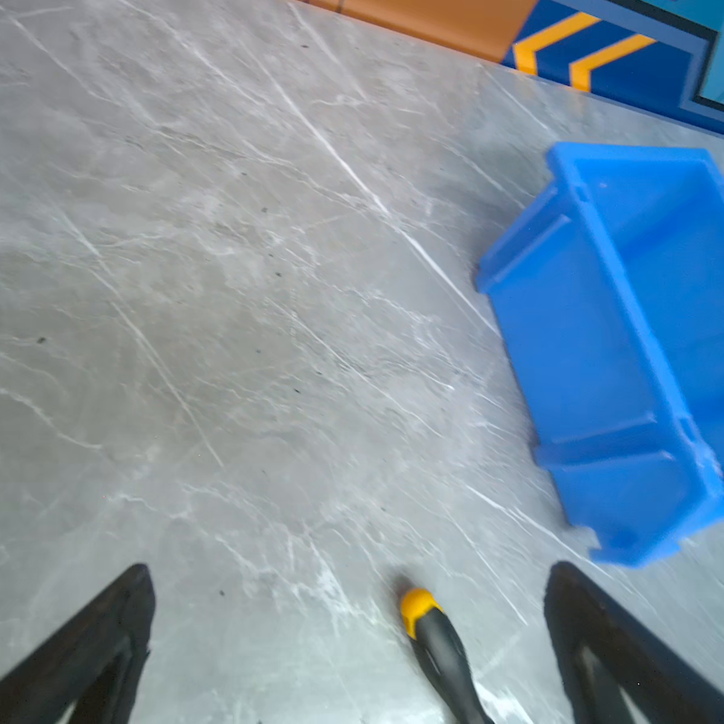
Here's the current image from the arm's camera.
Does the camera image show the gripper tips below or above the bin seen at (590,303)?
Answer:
Below.
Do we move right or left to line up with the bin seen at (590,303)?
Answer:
right
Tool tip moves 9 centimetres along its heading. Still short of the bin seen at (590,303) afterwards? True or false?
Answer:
True.
